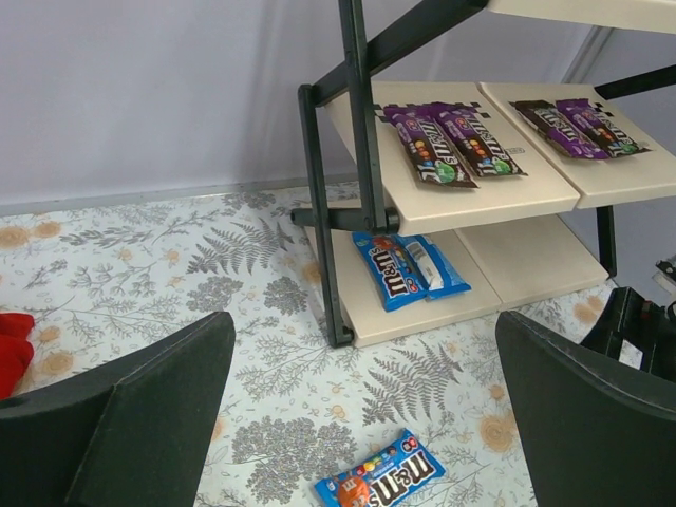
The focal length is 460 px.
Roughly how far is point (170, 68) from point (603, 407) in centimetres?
61.9

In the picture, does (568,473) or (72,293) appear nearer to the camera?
(568,473)

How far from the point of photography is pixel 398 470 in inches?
18.26

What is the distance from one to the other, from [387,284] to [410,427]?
0.589ft

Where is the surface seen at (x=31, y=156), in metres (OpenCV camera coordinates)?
(-0.388, -0.122, 0.605)

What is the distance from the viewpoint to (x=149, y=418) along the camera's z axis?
0.095 meters

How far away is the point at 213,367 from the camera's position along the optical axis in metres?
0.132

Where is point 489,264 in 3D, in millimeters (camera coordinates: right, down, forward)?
(234, 17, 684)

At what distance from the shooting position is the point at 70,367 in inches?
19.85

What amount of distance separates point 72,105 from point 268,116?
24.5 centimetres

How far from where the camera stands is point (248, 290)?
1.994ft

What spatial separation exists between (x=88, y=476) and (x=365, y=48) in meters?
0.394

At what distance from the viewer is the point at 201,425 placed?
0.398 ft

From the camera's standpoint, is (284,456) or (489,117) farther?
(489,117)

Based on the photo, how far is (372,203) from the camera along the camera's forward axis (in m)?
0.409

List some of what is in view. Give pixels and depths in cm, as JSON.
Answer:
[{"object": "shelf", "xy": [473, 201], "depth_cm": 44.3}, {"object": "mat", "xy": [310, 423], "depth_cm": 50.6}]

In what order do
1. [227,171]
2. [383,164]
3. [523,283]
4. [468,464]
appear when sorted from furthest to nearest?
[227,171] > [523,283] > [468,464] > [383,164]

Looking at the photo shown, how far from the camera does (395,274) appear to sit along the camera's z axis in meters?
0.610
